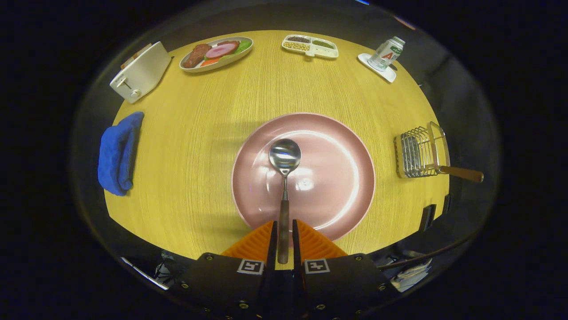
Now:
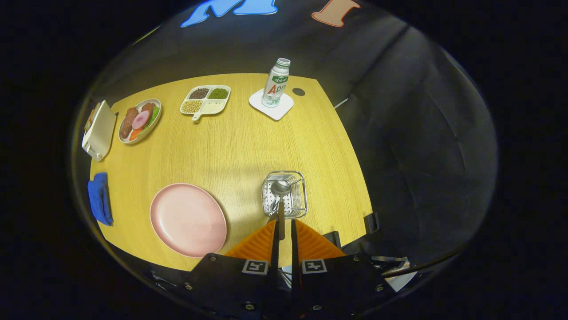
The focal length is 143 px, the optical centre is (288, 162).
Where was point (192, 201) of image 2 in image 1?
[321, 143]
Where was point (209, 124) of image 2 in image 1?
[324, 65]
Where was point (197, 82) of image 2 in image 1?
[290, 32]
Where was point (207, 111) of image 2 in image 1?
[320, 53]
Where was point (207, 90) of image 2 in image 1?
[307, 39]
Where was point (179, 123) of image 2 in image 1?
[282, 57]
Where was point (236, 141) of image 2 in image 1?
[362, 88]
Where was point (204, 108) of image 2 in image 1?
[314, 50]
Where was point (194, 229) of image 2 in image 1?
[315, 189]
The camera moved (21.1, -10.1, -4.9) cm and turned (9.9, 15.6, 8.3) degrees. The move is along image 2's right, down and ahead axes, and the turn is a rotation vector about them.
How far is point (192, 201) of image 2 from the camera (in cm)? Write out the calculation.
Same point in image 1: (321, 143)
Lens distortion: too large to triangulate
Estimated depth: about 26.4 cm
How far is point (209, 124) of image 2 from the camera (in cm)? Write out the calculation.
Same point in image 1: (324, 65)
Lens distortion: too large to triangulate
Estimated depth: about 36.7 cm
